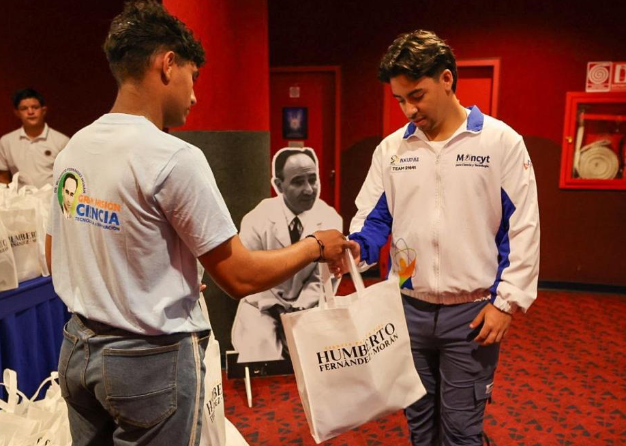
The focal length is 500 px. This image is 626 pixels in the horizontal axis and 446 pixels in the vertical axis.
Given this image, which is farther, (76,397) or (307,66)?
(307,66)

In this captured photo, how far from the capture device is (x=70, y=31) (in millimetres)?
5350

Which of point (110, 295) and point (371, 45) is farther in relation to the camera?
point (371, 45)

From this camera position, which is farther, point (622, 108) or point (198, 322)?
point (622, 108)

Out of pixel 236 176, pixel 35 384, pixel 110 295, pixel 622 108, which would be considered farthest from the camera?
pixel 622 108

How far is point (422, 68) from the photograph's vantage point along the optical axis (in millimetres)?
1455

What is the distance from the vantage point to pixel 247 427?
267cm

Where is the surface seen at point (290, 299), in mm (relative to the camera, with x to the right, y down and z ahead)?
(-135, 461, 3059)

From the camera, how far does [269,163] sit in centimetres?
312

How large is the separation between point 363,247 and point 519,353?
98.6 inches

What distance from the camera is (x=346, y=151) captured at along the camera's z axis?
5.57m

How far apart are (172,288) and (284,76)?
16.2 ft

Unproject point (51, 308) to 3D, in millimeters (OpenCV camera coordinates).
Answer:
(-1268, 415, 2430)

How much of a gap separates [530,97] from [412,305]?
13.7 feet

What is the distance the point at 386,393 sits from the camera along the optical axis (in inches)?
57.3

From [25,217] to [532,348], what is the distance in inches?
133

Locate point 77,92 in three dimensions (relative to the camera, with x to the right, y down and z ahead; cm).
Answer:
(-261, -145, 555)

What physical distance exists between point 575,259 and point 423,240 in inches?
168

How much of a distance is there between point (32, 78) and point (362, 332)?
16.1 feet

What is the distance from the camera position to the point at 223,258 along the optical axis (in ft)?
3.48

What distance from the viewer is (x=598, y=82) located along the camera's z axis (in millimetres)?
4852

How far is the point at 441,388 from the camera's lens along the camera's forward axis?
63.9 inches

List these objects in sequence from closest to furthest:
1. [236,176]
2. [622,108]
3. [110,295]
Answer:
[110,295]
[236,176]
[622,108]
